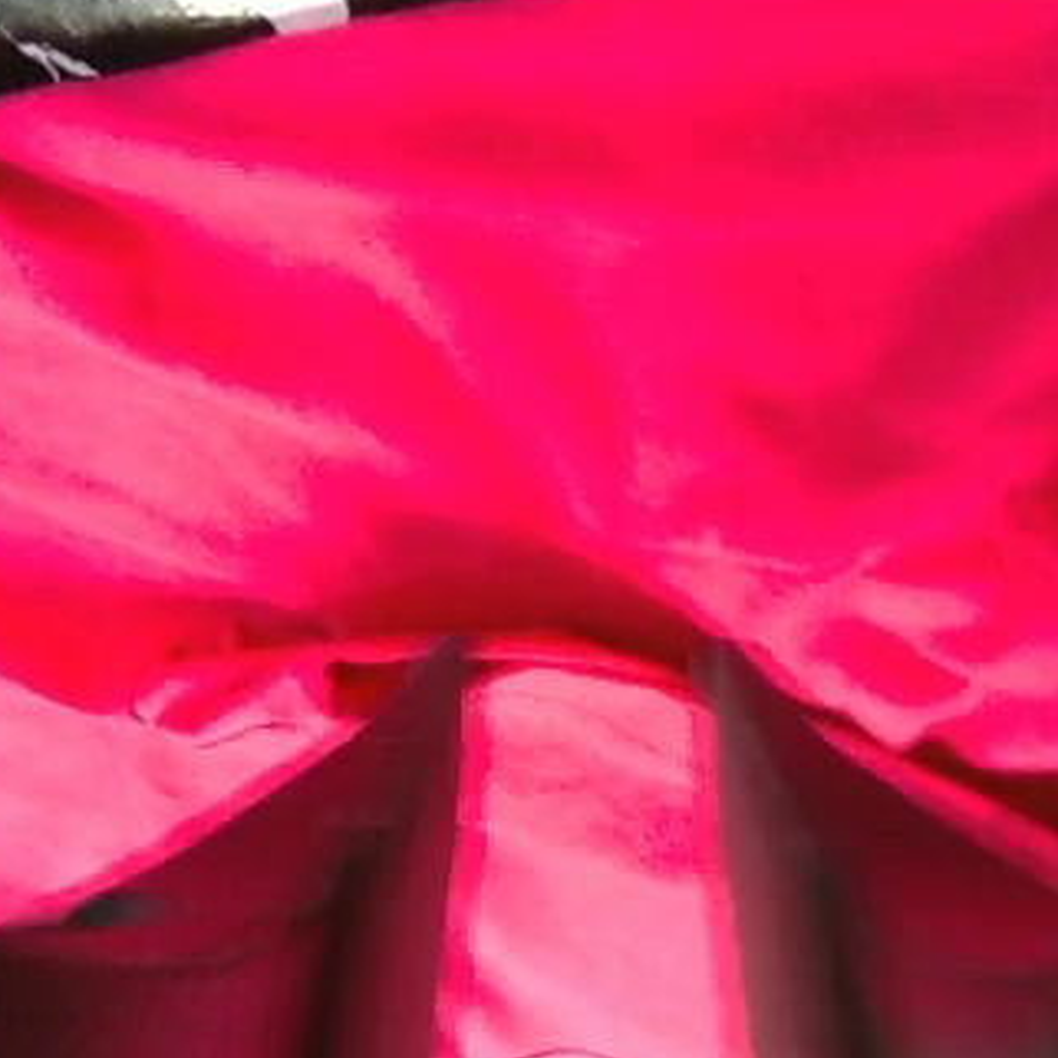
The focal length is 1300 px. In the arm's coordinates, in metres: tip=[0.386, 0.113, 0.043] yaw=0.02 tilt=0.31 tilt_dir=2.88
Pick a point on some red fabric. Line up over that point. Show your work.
Red fabric: at (1053, 298)
Spot straight below the gripper: (645, 504)
Gap right in the picture ≈ 0.041 m
Gap up in the picture ≈ 0.041 m
Picture right, in the arm's axes = (cos(yaw), sin(yaw)) = (cos(0.02), sin(0.02)) = (1.000, 0.020)
Picture up, in the arm's axes = (-sin(yaw), cos(yaw)) = (-0.020, 1.000)
Move = gap right × picture right + gap up × picture up = 0.041 × (1.000, 0.020) + 0.041 × (-0.020, 1.000) = (0.040, 0.042) m
Target = tip + move = (0.386, 0.113) + (0.040, 0.042) = (0.426, 0.155) m
Length of the move = √(0.040² + 0.042²) = 0.058 m
Lined up before moving (within 0.02 m)? 0.058 ≥ 0.02, so no
